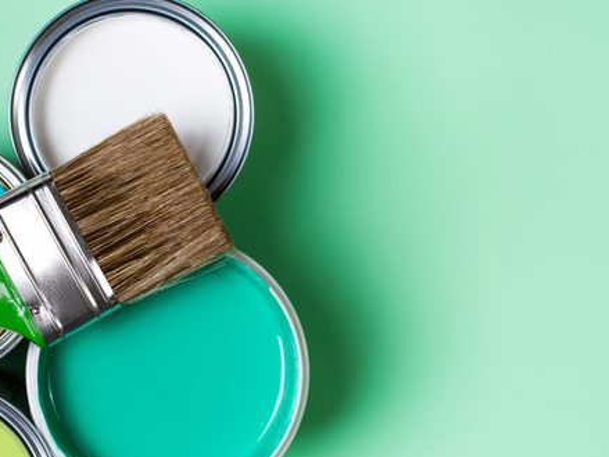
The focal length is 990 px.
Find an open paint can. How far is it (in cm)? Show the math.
Location: (176, 392)
Edge pixels: (54, 453), (301, 331)
Span in the image = sqrt((301 - 54)^2 + (453 - 331)^2) = 275 px
True span: about 12.5 cm
Distance from the camera = focal length * true span / span in the image = 990 * 12.5 / 275 = 45.0 cm
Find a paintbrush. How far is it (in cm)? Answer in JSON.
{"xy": [29, 270], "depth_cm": 39.8}
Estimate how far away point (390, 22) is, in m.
0.513
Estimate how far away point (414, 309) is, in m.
0.514
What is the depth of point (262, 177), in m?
0.507
